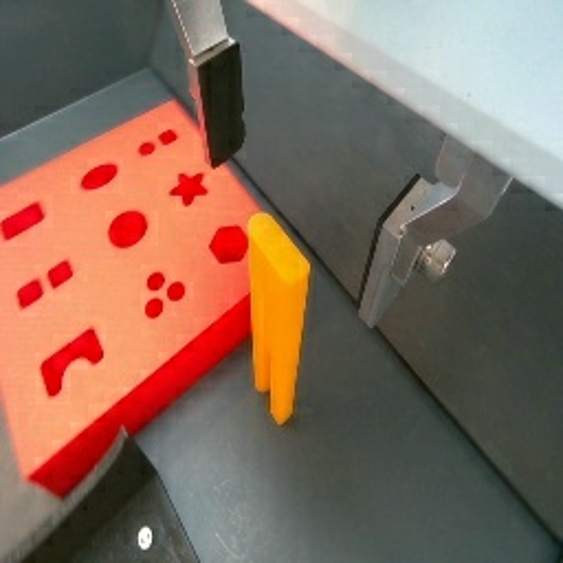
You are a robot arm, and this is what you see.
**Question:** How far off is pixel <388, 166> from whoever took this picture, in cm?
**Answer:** Estimated at 31.6cm.

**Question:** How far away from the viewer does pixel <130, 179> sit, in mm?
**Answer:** Estimated at 346mm.

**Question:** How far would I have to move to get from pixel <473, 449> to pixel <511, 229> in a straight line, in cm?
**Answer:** Straight line: 13.7cm.

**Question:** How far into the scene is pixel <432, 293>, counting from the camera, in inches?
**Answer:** That's 11.6in.

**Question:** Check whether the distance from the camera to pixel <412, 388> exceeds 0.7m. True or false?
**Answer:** false

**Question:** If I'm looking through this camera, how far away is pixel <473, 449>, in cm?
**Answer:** It's roughly 28.1cm from the lens.

